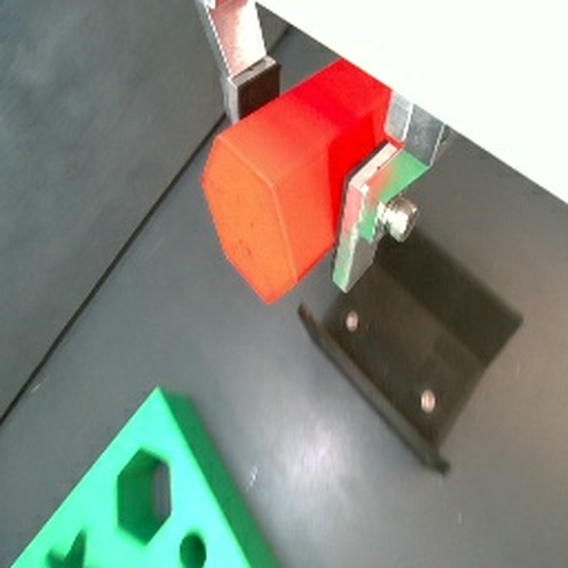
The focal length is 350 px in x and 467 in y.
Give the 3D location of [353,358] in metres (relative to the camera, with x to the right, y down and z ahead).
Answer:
(0.065, 0.046, 0.296)

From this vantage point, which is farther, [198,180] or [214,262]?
[198,180]

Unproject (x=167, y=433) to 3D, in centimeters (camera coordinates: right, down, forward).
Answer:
(-8.7, 8.8, 27.4)

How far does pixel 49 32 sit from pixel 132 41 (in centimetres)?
7.1

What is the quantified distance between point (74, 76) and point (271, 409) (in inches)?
12.01

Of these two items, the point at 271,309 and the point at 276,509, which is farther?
the point at 271,309

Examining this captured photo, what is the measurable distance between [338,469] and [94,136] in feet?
1.098

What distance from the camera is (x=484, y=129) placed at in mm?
67

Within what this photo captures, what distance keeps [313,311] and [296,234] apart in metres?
0.208

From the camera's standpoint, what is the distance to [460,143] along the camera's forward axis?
0.327m

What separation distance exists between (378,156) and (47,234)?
0.360 metres

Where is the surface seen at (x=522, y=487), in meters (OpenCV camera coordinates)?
(0.180, 0.110, 0.252)

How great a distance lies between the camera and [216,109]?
1.277 feet

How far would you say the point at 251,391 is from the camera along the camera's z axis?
31.7 cm

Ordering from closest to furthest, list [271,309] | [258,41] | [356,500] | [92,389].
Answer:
1. [258,41]
2. [356,500]
3. [271,309]
4. [92,389]

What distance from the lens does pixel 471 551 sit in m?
0.250

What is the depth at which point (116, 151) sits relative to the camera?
36.0cm

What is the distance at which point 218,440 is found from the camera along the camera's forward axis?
314 mm

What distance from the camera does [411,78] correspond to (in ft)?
0.240

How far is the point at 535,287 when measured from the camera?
0.282 m

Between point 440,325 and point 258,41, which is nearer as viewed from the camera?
point 258,41

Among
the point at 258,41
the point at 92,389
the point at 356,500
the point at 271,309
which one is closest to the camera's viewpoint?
the point at 258,41

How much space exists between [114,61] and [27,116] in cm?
9.0
